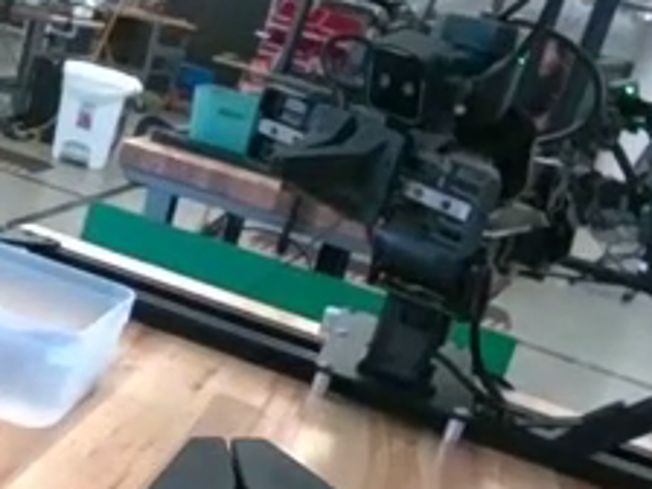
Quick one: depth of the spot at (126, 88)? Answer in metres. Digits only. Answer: 4.829
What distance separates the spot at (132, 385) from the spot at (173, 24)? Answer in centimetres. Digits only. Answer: 448.1
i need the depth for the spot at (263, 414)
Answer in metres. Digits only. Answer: 0.673
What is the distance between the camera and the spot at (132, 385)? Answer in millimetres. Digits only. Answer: 648
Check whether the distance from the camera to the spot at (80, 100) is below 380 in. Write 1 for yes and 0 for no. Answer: 1
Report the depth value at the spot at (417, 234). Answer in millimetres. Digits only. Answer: 650
